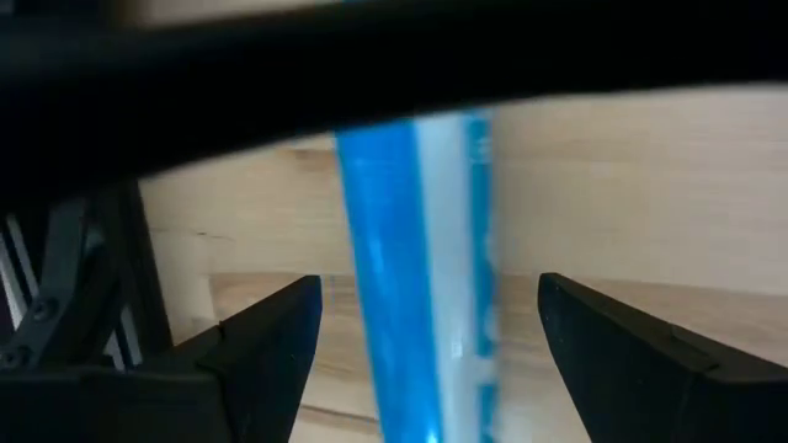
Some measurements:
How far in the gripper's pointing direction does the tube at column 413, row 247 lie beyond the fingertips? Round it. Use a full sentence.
The gripper's remaining advance to be level with the tube at column 413, row 247 is 2 cm.

